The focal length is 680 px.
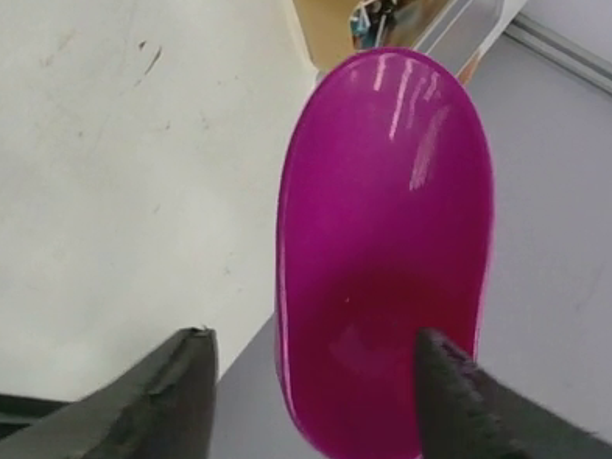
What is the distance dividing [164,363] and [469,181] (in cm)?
9.1

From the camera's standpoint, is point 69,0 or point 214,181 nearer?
point 69,0

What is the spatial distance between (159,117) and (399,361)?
28.9cm

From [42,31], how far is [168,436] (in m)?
0.266

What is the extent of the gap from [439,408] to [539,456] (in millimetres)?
34

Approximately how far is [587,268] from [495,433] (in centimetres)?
83.5

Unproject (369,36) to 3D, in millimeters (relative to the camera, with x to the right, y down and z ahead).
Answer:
(51, -155, 548)

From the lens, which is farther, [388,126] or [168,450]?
[388,126]

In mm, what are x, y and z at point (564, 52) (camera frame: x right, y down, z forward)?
(356, -244, 930)

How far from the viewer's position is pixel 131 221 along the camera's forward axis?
467 mm

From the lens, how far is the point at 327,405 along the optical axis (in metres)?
0.183

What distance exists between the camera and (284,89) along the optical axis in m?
0.532

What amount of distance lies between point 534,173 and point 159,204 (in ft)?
1.942

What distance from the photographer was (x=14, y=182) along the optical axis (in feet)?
1.171

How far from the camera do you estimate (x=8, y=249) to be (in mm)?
382

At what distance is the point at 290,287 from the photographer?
175 mm

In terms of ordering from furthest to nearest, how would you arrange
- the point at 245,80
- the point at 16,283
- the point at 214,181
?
the point at 214,181 > the point at 245,80 > the point at 16,283

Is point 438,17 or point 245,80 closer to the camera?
point 245,80

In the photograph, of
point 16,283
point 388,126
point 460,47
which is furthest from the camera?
point 460,47

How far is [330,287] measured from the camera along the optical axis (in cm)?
17.5

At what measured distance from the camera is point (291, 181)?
0.167m

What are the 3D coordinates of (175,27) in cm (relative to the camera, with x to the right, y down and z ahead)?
(-7.4, -11.4, 38.8)

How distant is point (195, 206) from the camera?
525 mm
